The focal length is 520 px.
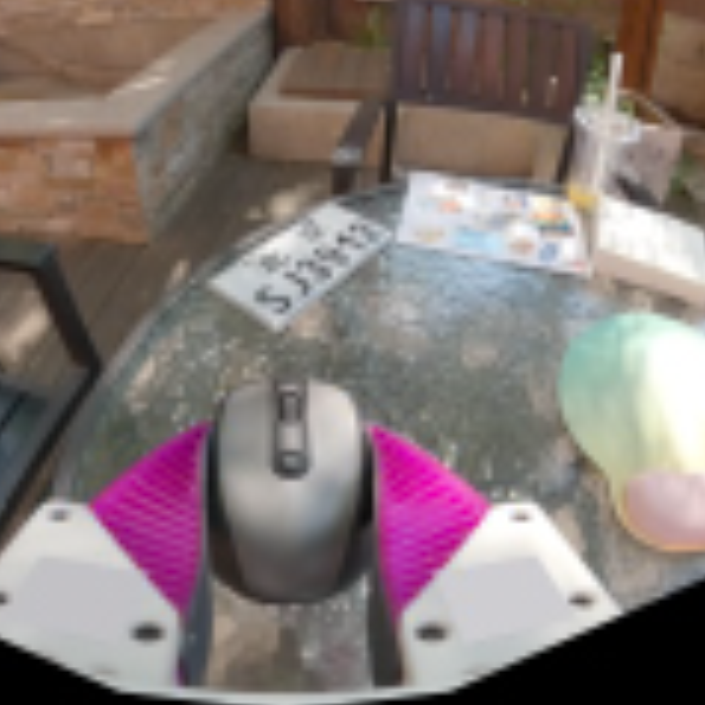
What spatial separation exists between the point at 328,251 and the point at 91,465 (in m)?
0.294

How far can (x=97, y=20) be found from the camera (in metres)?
2.605

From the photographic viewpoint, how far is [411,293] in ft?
1.522

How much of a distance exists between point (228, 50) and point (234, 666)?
7.783 ft

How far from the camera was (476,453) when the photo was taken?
1.164 ft

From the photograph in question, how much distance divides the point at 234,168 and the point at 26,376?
129.2 cm

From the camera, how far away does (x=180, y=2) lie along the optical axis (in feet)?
8.314

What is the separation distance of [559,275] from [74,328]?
0.649 meters

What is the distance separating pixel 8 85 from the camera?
9.239 ft

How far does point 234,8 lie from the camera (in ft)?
8.418

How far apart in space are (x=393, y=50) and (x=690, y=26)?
292.0 cm

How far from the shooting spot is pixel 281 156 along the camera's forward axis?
2177mm

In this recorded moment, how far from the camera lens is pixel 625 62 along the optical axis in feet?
5.830

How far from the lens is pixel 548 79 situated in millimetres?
1031

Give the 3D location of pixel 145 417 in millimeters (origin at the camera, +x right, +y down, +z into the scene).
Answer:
(-146, 52, 352)

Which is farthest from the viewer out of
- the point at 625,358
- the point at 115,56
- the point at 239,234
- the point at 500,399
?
the point at 115,56

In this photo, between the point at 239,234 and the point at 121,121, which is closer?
the point at 121,121

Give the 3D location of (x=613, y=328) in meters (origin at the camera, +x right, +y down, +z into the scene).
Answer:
(0.246, -0.010, 0.444)

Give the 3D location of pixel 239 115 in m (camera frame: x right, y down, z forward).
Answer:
(-0.554, -1.179, 2.362)

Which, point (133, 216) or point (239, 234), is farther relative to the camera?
point (239, 234)

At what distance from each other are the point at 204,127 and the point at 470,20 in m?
1.318

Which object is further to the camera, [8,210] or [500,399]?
[8,210]

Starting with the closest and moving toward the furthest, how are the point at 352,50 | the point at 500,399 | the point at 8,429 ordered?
1. the point at 500,399
2. the point at 8,429
3. the point at 352,50
